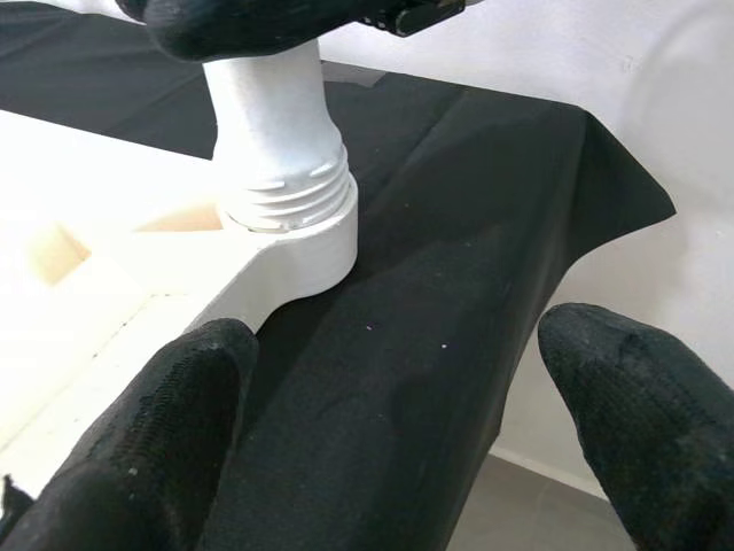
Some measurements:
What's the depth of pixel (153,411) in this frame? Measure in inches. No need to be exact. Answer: About 3 in.
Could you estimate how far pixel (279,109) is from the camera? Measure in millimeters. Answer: The camera is 198 mm from pixel (279,109).
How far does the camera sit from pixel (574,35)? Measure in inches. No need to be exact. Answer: Maybe 17 in.
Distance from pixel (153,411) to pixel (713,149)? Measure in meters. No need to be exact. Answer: Close to 0.54 m.
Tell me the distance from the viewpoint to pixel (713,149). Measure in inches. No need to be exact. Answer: It's about 17 in away.
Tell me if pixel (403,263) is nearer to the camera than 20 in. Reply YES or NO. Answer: YES
